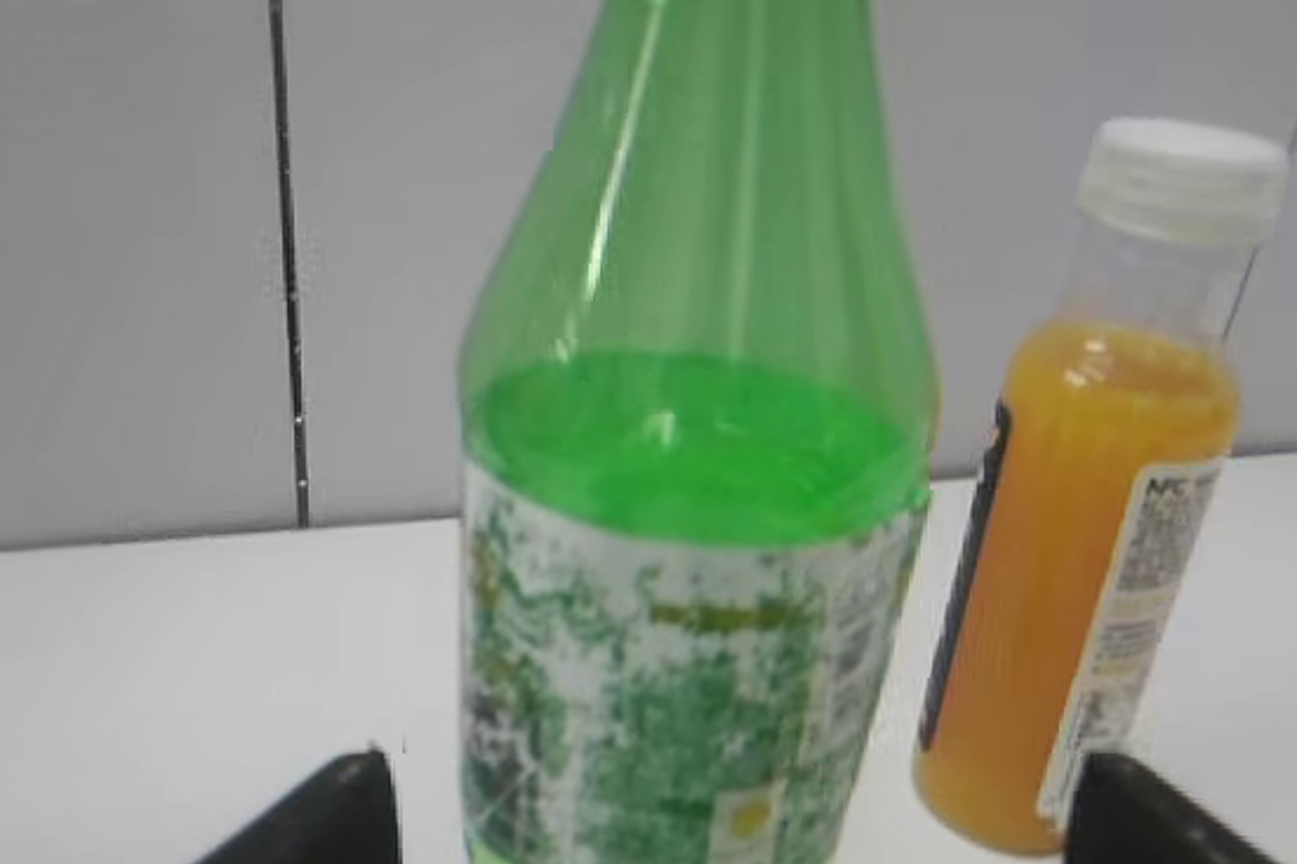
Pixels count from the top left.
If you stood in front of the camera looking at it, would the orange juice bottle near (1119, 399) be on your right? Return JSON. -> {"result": "no"}
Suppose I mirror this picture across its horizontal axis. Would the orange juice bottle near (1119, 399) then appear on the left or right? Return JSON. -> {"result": "right"}
